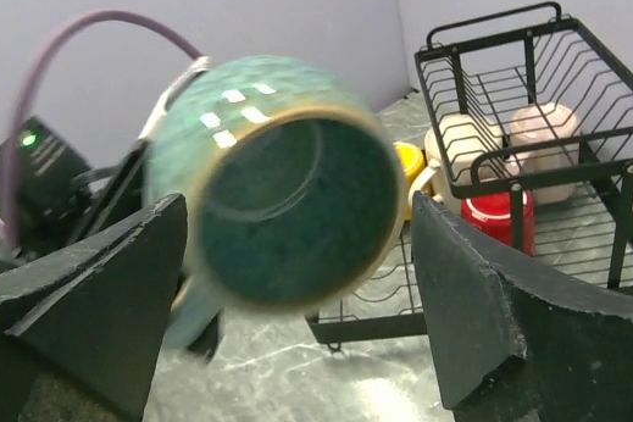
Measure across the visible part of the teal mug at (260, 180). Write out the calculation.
Actual size ≈ 11.1 cm
Edge pixels: (228, 64), (298, 312)
Apparent size = √((298 − 228)² + (312 − 64)²) = 258 px
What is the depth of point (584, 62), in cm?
61.3
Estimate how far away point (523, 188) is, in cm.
42.8
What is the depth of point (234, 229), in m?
0.217
